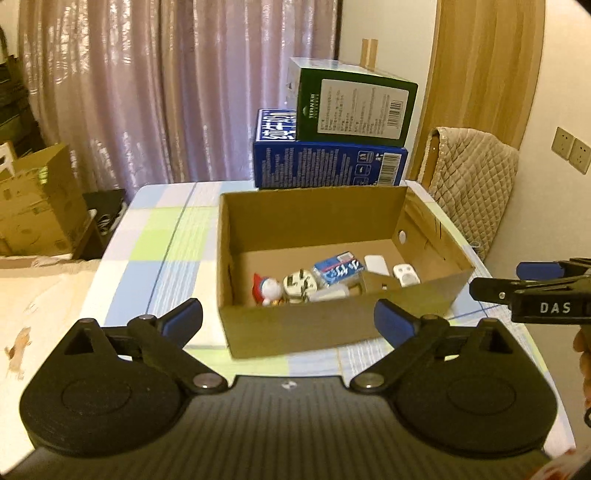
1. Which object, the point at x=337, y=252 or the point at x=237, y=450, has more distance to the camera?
point at x=337, y=252
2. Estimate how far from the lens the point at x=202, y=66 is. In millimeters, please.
1123
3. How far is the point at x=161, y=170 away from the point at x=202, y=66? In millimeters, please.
650
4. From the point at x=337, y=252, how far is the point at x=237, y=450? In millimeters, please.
486
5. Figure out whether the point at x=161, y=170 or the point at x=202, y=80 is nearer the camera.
point at x=202, y=80
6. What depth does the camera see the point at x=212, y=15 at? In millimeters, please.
992
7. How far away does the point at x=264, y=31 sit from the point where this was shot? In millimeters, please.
1077
